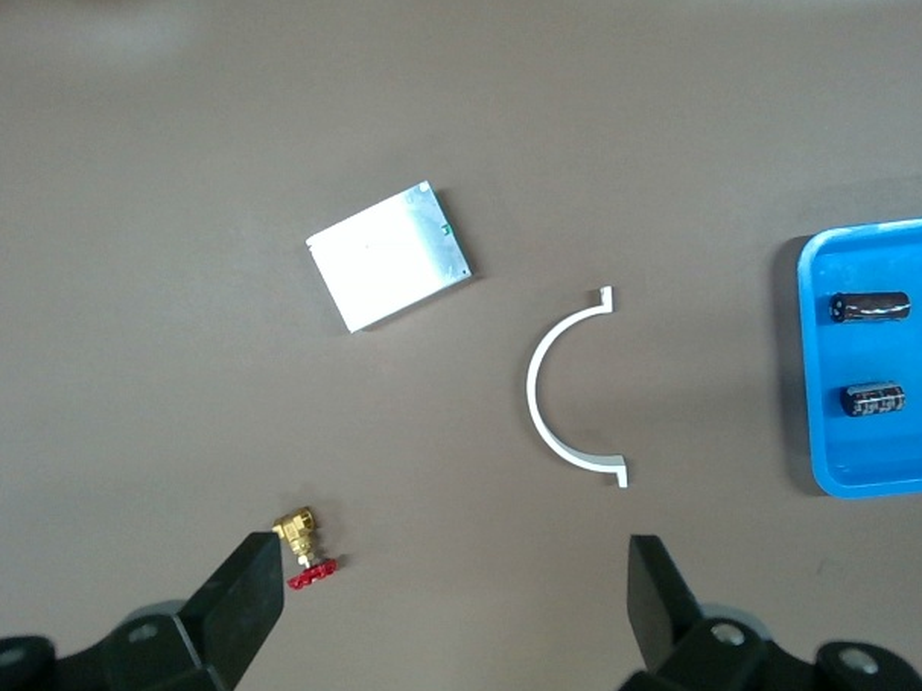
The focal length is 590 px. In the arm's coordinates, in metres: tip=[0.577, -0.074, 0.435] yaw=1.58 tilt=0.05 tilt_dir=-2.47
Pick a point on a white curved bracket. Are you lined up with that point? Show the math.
White curved bracket: pixel (600, 463)
Spot straight below the gripper: (496, 384)
Error right in the picture ≈ 0.101 m
Error up in the picture ≈ -0.079 m
Picture right, in the arm's axes = (cos(yaw), sin(yaw)) = (cos(1.58), sin(1.58)) = (-0.009, 1.000)
Picture up, in the arm's axes = (-sin(yaw), cos(yaw)) = (-1.000, -0.009)
Move = error right × picture right + error up × picture up = 0.101 × (-0.009, 1.000) + (-0.079) × (-1.000, -0.009) = (0.078, 0.102) m
Target = tip + move = (0.577, -0.074) + (0.078, 0.102) = (0.655, 0.028) m
Length of the move = √(0.078² + 0.102²) = 0.128 m
Lined up (within 0.02 m)? 0.128 ≥ 0.02, so no
